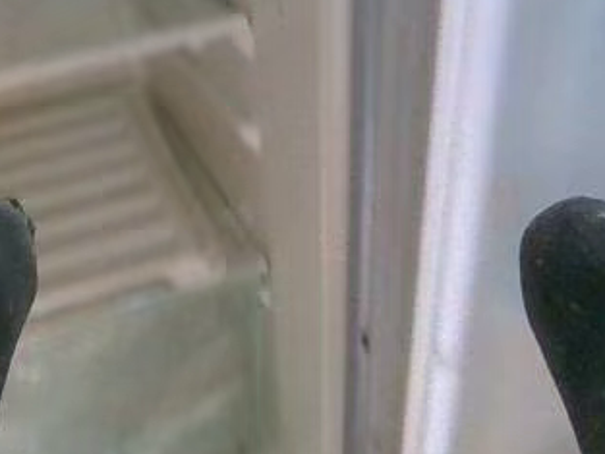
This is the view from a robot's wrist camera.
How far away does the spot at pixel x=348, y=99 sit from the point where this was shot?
36.5 cm

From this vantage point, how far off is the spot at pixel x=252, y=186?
52.2 cm

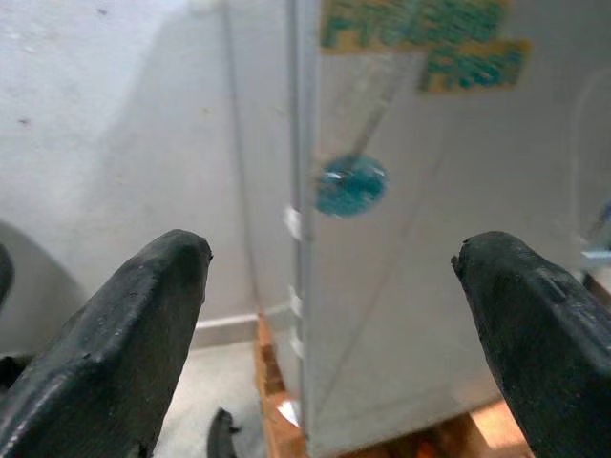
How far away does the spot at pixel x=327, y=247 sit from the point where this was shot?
39.5 cm

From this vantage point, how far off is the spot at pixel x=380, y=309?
47.2 cm

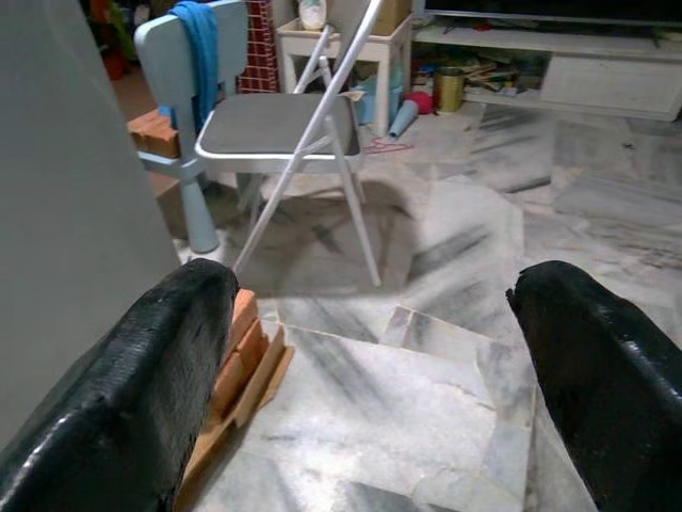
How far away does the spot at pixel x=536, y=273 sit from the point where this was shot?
9.4 cm

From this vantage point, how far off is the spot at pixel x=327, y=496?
80.0 cm

